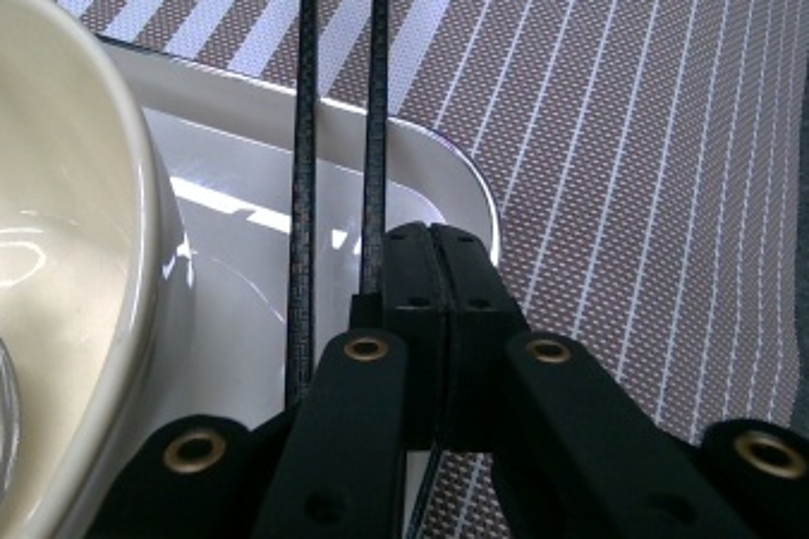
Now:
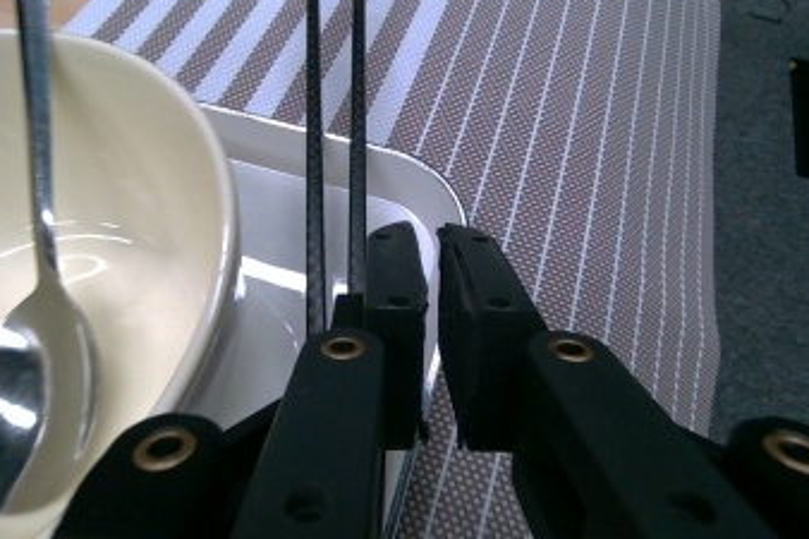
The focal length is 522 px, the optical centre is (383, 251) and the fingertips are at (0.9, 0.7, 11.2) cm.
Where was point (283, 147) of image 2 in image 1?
[269, 114]
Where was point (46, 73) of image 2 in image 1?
out of view
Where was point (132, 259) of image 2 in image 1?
[71, 255]
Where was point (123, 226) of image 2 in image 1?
[45, 212]
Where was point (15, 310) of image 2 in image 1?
out of view
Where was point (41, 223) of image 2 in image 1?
out of view
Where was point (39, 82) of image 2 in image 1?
out of view
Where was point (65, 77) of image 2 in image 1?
out of view
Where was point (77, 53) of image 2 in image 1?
out of view
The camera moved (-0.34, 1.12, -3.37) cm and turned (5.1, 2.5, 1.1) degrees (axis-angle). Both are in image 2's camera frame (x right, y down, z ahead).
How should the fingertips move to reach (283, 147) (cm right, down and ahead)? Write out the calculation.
Match in image 1: (269, 114)
Lens distortion: small
With the camera's turn undone = (269, 114) rotated by (-5.1, -2.5, -1.1) degrees = (245, 164)
Shift in x = 245 - 283 = -38 px
Pixels from centre = 245 - 383 = -138 px
Depth = (focal length * move right - pixels from centre * move ahead) / shift = (522 * (-0.34) - (-138) * (-3.37)) / (-38) = (-177.48 - 465.06) / (-38) = -642.54 / (-38) = 16.9 cm
Right of the camera = (x - centre x) * depth / focal length = (283 - 383) * 16.9 / 522 = -3.2 cm
Down from the camera = (y - centre y) * depth / focal length = (147 - 251) * 16.9 / 522 = -3.4 cm
Offset = (right, down, depth) - fingertips = (-3.2, -3.4, 16.9) - (0.9, 0.7, 11.2) = (-4.1, -4.1, 5.7) cm
If I closed now, would that point be between the fingertips? no
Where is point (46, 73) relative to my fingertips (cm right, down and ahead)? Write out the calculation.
Match in image 1: out of view, so can't triangulate
Depth ~ 11.8 cm
Right of the camera = (x - centre x) * depth / focal length = (46 - 383) * 11.8 / 522 = -7.6 cm
Down from the camera = (y - centre y) * depth / focal length = (73 - 251) * 11.8 / 522 = -4.0 cm
Offset = (right, down, depth) - fingertips = (-7.6, -4.0, 11.8) - (0.9, 0.7, 11.2) = (-8.5, -4.7, 0.6) cm
If I closed now, would that point be between the fingertips? no
